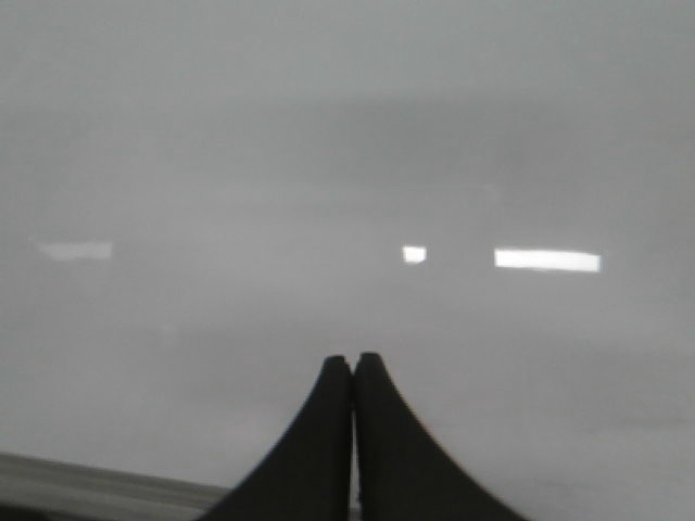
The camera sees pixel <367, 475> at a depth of 7 cm.
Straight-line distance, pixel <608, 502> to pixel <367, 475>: 14 cm.
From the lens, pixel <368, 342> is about 20 cm away.
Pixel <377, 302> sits 20 cm from the camera.
